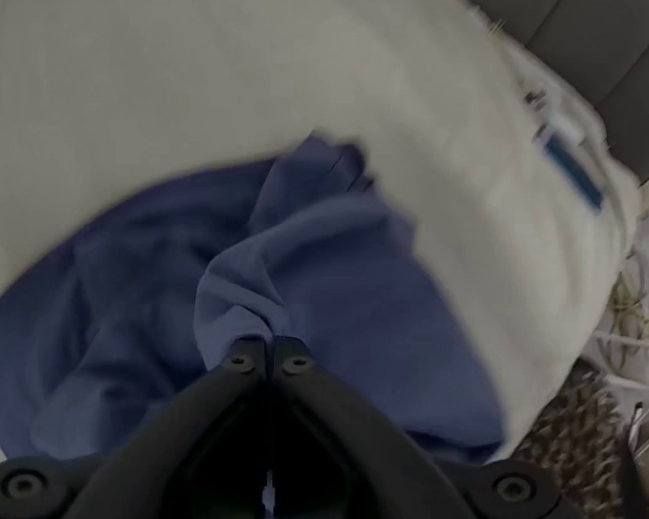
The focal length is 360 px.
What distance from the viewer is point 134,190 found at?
22.6cm

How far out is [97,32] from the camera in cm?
26.3

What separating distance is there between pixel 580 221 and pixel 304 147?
0.393 meters

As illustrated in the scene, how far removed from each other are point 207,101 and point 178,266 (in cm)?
16.0

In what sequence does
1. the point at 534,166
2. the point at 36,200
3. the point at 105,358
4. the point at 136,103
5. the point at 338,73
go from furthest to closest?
the point at 534,166 > the point at 338,73 > the point at 136,103 > the point at 36,200 > the point at 105,358

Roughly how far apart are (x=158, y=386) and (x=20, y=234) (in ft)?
0.465

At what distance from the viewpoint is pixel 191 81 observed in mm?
279

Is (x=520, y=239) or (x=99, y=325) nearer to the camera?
(x=99, y=325)

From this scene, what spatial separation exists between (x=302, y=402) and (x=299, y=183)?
0.660 feet

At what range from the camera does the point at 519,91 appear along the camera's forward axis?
468mm

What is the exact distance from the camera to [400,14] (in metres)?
0.446

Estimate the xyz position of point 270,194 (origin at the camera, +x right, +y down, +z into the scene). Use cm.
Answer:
(-3.8, -4.6, 24.8)

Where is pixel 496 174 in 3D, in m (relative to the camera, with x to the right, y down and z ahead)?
(0.202, -0.089, 0.379)

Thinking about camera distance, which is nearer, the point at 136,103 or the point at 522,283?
the point at 136,103

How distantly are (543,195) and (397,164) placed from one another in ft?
0.729

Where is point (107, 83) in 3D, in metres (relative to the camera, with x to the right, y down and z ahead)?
(-0.192, -0.151, 0.247)

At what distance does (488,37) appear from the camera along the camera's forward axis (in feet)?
1.655

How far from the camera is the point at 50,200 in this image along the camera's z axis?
199mm

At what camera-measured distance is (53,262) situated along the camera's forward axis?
18.5 cm

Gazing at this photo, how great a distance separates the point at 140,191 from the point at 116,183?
0.021m

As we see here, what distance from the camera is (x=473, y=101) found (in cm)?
41.7

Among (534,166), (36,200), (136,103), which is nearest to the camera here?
(36,200)

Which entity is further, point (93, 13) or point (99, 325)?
point (93, 13)
